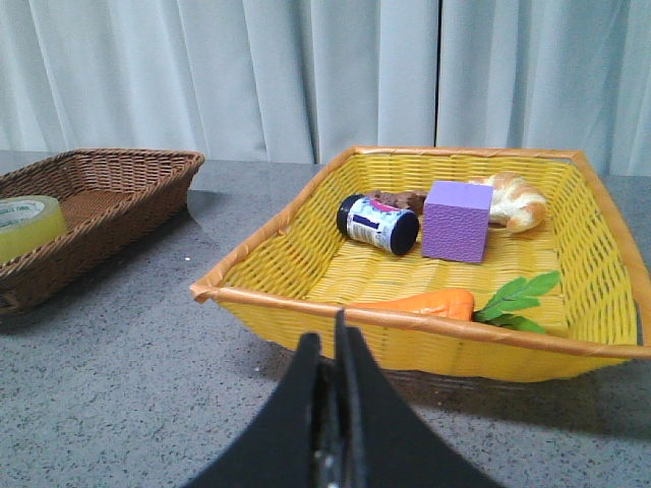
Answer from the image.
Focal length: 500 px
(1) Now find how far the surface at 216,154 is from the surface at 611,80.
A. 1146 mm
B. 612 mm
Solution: B.
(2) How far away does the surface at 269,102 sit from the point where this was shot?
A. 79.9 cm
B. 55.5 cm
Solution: A.
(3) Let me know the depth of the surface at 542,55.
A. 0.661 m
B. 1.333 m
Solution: A.
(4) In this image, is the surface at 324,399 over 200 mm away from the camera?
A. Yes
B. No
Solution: B.
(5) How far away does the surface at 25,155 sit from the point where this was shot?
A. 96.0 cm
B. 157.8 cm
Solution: A.
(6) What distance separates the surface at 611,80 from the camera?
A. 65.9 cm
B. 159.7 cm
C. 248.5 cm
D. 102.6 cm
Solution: A.
